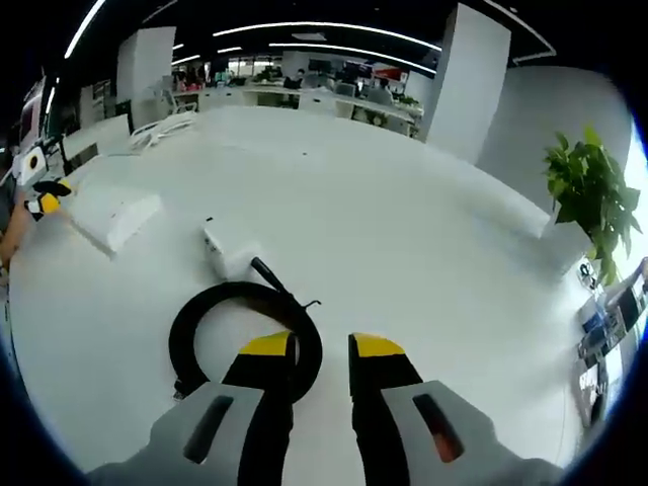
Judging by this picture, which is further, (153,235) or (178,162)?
(178,162)

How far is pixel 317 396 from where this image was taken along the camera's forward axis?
11.3 cm

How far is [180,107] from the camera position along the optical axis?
6.700 ft

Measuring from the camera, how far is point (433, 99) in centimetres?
195.1

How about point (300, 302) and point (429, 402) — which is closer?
point (429, 402)

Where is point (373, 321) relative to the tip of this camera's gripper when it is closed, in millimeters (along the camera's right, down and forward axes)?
(29, 6, 30)

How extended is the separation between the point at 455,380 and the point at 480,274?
15.3 cm

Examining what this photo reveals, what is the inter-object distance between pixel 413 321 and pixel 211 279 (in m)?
0.174

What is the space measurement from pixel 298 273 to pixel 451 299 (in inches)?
6.09

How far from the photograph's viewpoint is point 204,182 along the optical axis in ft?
0.882

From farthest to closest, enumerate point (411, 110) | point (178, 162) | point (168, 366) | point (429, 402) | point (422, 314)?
point (411, 110) → point (178, 162) → point (422, 314) → point (168, 366) → point (429, 402)

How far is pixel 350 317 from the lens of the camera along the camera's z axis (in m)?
0.158

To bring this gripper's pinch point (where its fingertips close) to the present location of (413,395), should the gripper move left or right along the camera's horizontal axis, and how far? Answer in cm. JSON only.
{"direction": "right", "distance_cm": 2.1}

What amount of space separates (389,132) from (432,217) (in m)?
0.642

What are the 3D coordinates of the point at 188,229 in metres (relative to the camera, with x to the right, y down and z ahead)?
(-0.142, -0.015, 0.197)

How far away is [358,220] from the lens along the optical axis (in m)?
0.252

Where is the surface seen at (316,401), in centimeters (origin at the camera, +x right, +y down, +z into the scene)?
(-0.4, 10.2, 11.0)

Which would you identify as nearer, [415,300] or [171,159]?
[415,300]

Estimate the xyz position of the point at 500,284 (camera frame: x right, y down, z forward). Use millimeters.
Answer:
(243, 56, 213)

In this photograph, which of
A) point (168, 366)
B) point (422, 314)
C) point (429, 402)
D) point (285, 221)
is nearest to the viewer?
point (429, 402)

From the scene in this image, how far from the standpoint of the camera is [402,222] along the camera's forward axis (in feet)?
0.876

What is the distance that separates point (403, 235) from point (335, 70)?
5.315 meters

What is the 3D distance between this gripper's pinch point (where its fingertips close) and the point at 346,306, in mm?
38

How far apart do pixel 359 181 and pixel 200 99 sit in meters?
3.090

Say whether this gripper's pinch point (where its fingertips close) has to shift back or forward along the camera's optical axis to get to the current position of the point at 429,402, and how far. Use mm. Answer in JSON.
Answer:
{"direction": "back", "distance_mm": 77}

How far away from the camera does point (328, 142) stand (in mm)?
476

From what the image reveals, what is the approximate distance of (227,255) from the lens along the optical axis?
0.137 meters
